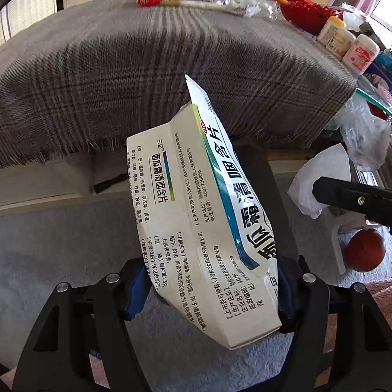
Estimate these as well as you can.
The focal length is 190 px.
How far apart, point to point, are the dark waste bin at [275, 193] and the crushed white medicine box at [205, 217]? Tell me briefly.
About 19 centimeters.
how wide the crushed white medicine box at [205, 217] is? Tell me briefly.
About 7 centimeters.
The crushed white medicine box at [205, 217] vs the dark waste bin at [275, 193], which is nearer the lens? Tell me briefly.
It looks like the crushed white medicine box is nearer.
